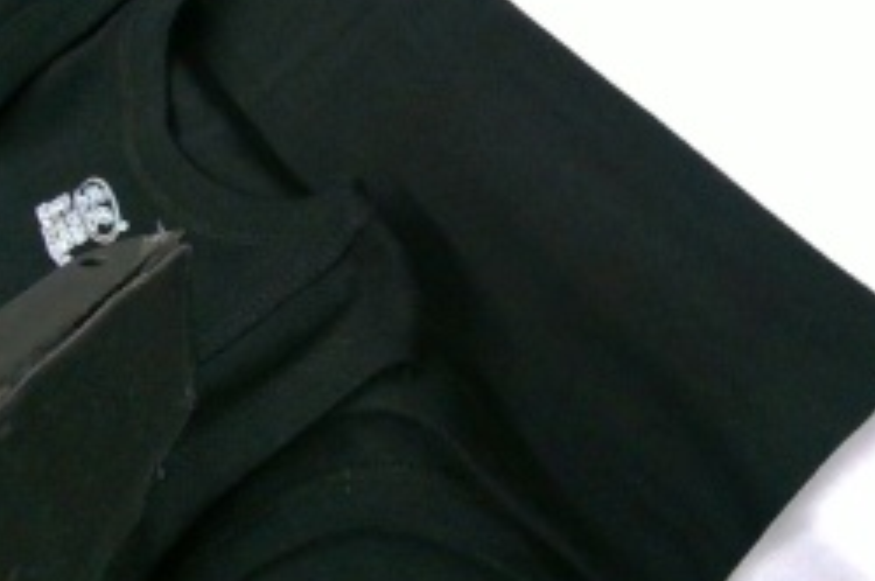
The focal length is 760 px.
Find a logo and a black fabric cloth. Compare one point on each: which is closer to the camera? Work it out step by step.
Logo: pixel (78, 218), depth ~ 22.4 cm
Black fabric cloth: pixel (187, 33), depth ~ 26.4 cm
Compare the depths: 22.4 < 26.4
Closer to the camera: logo
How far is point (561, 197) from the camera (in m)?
0.21
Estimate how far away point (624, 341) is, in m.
0.19
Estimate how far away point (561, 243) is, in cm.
20.4
